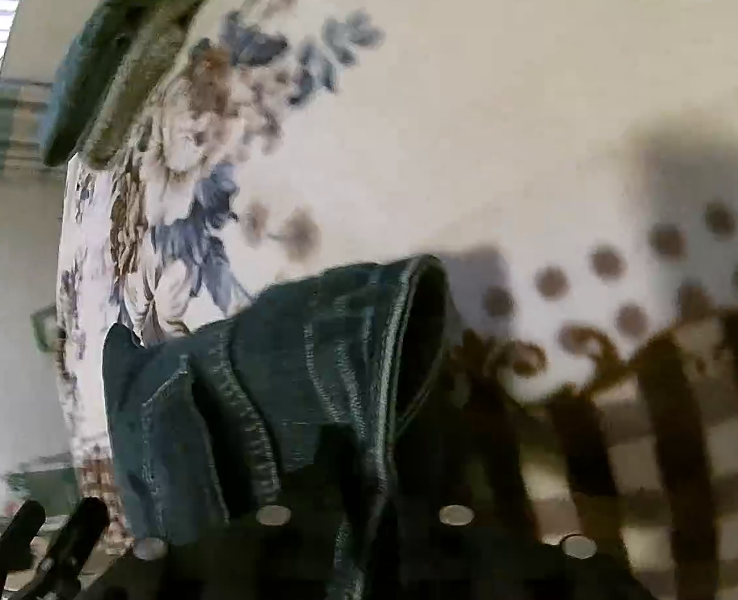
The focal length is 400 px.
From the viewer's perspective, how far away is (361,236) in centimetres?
13.9

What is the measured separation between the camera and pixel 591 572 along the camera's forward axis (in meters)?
0.053

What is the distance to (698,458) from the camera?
0.227 feet

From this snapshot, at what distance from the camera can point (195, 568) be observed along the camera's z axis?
0.057 metres

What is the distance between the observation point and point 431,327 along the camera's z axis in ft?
0.348

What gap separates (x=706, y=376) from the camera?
70 mm

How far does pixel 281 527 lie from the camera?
0.073m

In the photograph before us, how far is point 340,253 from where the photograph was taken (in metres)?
0.145
